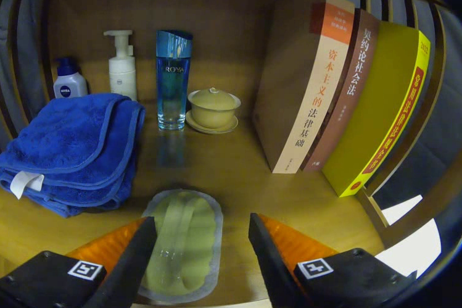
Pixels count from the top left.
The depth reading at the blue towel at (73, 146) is 18 cm.
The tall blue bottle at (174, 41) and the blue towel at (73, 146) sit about 20 cm from each other.
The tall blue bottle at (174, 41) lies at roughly 25 cm from the camera.
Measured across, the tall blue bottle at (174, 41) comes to 5 cm.
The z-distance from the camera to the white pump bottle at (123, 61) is 28 cm.
